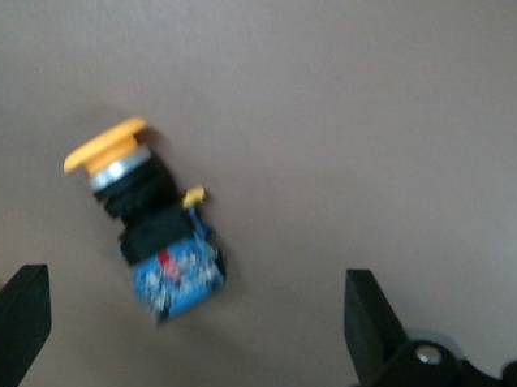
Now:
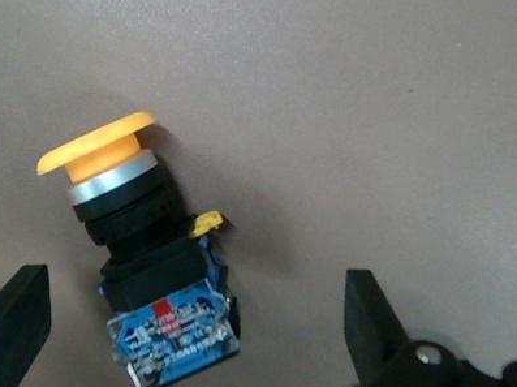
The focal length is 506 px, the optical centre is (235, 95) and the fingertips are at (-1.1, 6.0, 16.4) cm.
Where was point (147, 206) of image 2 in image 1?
[146, 187]
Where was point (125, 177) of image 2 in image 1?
[128, 167]
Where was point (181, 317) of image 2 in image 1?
[179, 262]
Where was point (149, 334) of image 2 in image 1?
[157, 276]
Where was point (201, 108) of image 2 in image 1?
[181, 110]
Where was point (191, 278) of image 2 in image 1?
[184, 233]
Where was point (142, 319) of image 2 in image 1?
[151, 266]
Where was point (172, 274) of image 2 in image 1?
[169, 234]
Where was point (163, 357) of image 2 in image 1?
[169, 293]
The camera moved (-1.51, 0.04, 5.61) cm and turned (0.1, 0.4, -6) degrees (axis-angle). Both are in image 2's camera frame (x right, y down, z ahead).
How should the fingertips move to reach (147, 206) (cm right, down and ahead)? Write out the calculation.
Match in image 1: (146, 187)
Lens distortion: small
Corrected for the turn = (146, 187) rotated by (-0.1, -0.4, 6) degrees = (133, 178)
Shift in y = 178 - 206 = -28 px
Pixels from centre = 178 - 95 = 83 px
Depth = (focal length * move down - pixels from centre * move ahead) / shift = (506 * 0.04 - 83 * 5.61) / (-28) = (20.24 - 465.63) / (-28) = -445.39 / (-28) = 15.9 cm
Right of the camera = (x - centre x) * depth / focal length = (147 - 235) * 15.9 / 506 = -2.8 cm
Down from the camera = (y - centre y) * depth / focal length = (206 - 95) * 15.9 / 506 = 3.5 cm
From the fingertips = (right, down, depth) - fingertips = (-2.8, 3.5, 15.9) - (-1.1, 6.0, 16.4) = (-1.7, -2.5, -0.5) cm
Between the fingers? no
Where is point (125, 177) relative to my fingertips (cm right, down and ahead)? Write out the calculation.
Match in image 1: (128, 167)
Lens distortion: small
Corrected for the turn = (128, 167) rotated by (-0.1, -0.4, 6) degrees = (117, 156)
Shift in y = 156 - 177 = -21 px
Pixels from centre = 156 - 95 = 61 px
Depth = (focal length * move down - pixels from centre * move ahead) / shift = (506 * 0.04 - 61 * 5.61) / (-21) = (20.24 - 342.21) / (-21) = -321.97 / (-21) = 15.3 cm
Right of the camera = (x - centre x) * depth / focal length = (125 - 235) * 15.3 / 506 = -3.3 cm
Down from the camera = (y - centre y) * depth / focal length = (177 - 95) * 15.3 / 506 = 2.5 cm
From the fingertips = (right, down, depth) - fingertips = (-3.3, 2.5, 15.3) - (-1.1, 6.0, 16.4) = (-2.2, -3.5, -1.1) cm
Between the fingers? no
